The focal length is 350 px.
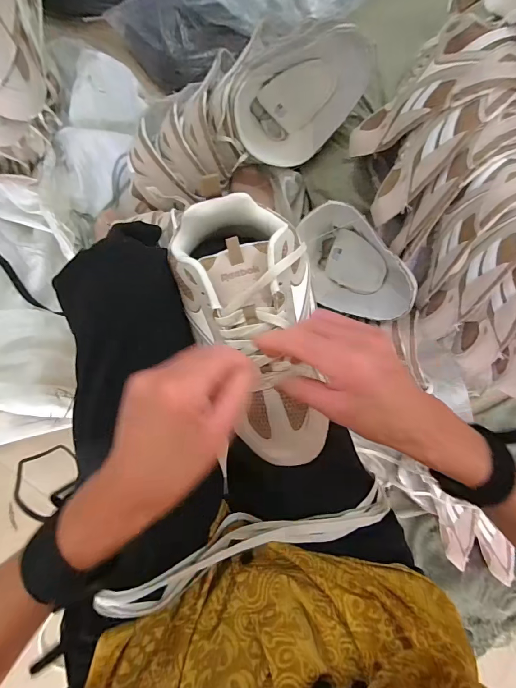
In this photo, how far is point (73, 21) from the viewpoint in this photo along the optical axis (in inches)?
28.10

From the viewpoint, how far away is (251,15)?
2.128 feet

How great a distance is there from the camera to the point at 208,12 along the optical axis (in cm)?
65.4

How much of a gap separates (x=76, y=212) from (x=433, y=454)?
720 millimetres

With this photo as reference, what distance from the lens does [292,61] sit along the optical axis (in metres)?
0.512

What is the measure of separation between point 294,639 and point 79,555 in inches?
6.92

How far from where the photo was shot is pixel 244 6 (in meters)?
0.644

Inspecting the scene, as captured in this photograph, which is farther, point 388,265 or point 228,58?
point 228,58

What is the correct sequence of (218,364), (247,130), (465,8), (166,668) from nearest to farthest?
(218,364) → (166,668) → (465,8) → (247,130)

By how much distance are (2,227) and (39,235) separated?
75 mm

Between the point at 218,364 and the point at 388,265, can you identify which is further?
the point at 388,265

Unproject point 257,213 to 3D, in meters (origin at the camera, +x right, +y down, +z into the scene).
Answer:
(0.000, -0.120, 0.321)

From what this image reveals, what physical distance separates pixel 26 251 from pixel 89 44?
1.563 feet

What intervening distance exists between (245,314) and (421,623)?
29.5 cm

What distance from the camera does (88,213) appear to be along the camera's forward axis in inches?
27.11

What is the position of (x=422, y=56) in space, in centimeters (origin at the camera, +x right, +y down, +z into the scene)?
(21.1, -36.9, 44.5)

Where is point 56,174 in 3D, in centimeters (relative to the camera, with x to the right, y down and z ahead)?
(-38.4, -32.3, 66.0)

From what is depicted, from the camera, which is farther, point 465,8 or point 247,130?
point 247,130

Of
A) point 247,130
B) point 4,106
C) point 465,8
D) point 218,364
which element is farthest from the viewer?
point 247,130

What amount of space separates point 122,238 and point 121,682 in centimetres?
36.0

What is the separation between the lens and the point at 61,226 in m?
0.627

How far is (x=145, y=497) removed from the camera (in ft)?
0.649

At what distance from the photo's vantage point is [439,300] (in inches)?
19.76
